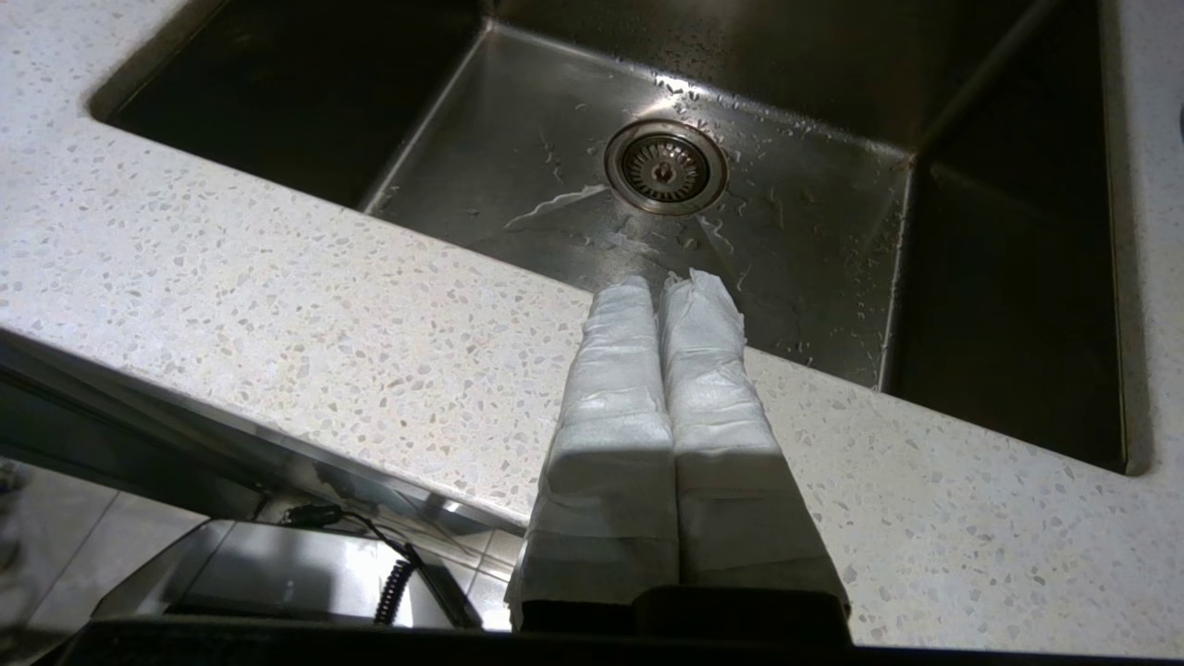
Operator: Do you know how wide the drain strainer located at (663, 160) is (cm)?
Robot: 11.7 centimetres
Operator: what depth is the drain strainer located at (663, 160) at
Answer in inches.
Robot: 22.8 inches
